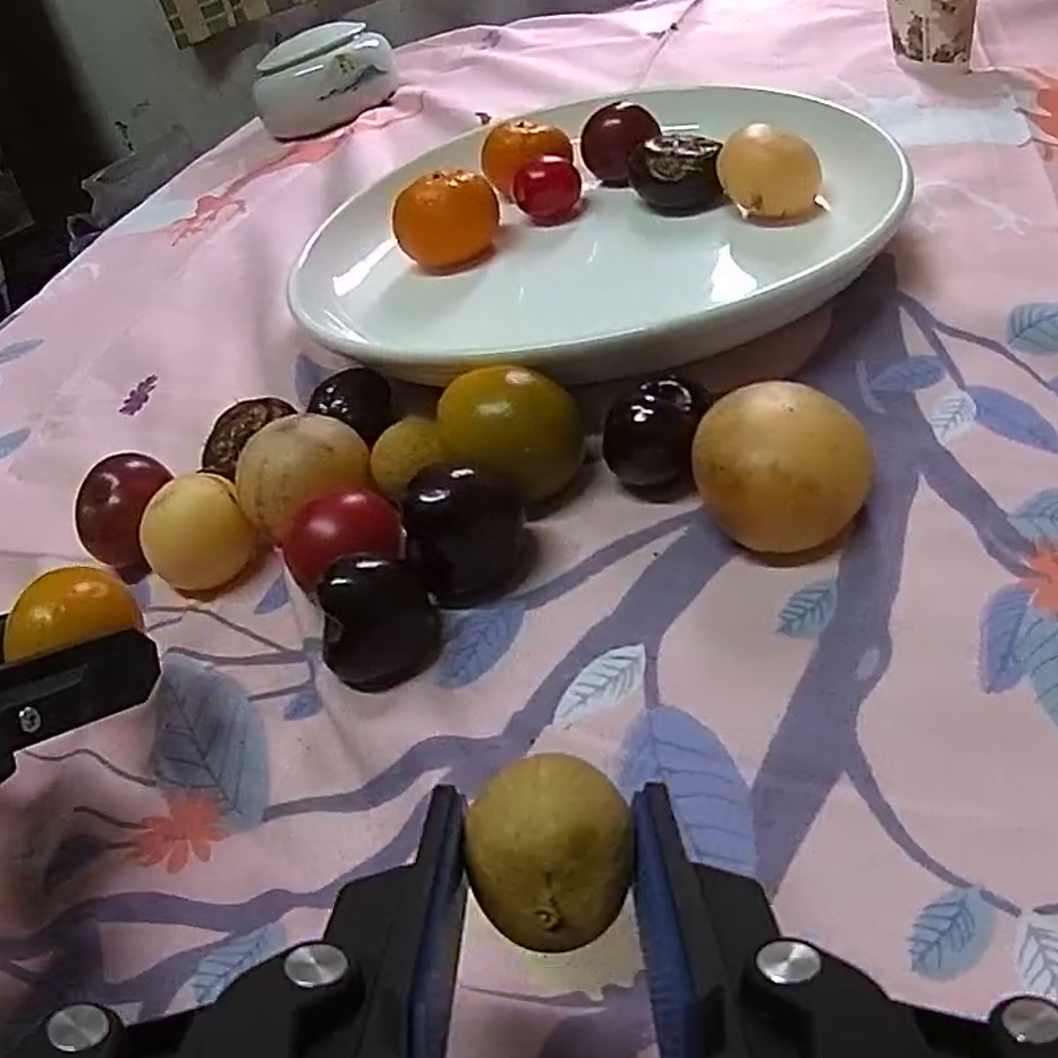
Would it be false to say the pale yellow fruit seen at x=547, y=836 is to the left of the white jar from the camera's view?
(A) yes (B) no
(A)
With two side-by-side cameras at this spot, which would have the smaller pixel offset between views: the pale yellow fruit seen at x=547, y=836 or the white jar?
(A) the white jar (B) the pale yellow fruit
(A)
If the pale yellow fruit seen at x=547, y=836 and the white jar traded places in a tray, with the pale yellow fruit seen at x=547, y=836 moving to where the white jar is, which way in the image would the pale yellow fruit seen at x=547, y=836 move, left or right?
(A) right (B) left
(B)
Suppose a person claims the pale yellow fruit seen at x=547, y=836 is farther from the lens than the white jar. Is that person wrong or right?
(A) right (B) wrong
(B)
